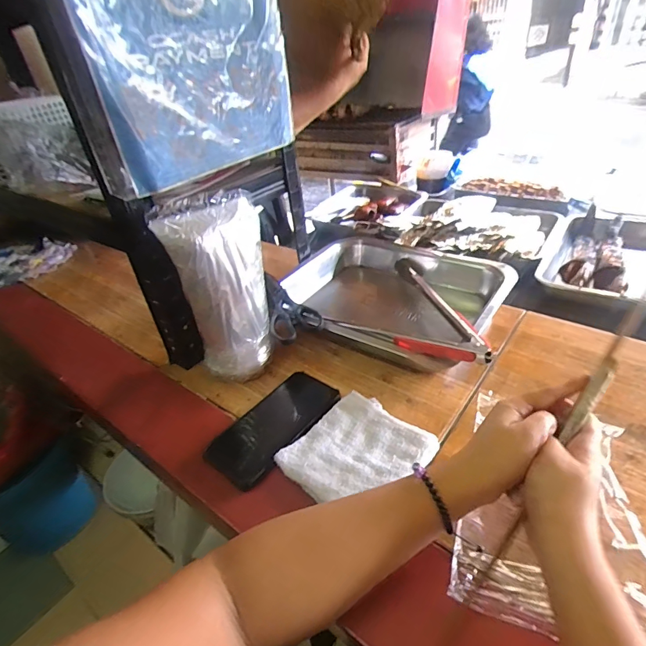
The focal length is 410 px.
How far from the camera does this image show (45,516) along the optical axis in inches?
54.29

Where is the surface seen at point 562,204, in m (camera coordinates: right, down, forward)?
(0.659, -0.325, 1.121)

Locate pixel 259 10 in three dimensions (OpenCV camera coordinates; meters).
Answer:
(-0.082, -0.403, 0.525)

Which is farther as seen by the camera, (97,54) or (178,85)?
(178,85)

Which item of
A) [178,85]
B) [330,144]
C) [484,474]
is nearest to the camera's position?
[484,474]

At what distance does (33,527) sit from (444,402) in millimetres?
1548

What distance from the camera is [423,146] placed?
183.0 centimetres

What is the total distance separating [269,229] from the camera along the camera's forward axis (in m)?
1.303

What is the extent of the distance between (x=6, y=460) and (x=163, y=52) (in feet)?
4.185

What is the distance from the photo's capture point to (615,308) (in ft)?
2.457

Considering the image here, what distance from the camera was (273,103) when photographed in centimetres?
58.3

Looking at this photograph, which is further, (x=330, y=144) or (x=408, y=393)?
(x=330, y=144)

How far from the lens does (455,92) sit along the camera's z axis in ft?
5.940

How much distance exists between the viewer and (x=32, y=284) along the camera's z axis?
102.5 centimetres

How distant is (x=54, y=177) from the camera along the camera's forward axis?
2.031 feet

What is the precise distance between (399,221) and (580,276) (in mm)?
481

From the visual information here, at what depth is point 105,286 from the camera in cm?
88.3

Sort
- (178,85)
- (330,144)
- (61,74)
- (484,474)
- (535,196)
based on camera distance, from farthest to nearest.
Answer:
(330,144) > (535,196) > (178,85) > (61,74) > (484,474)

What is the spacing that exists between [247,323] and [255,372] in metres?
0.075

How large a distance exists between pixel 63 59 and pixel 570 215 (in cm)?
114.8

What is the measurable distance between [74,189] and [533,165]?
5.149ft

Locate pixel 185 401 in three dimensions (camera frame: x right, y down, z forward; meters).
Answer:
(-0.177, 0.101, 0.525)

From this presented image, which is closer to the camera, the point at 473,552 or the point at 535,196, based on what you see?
the point at 473,552
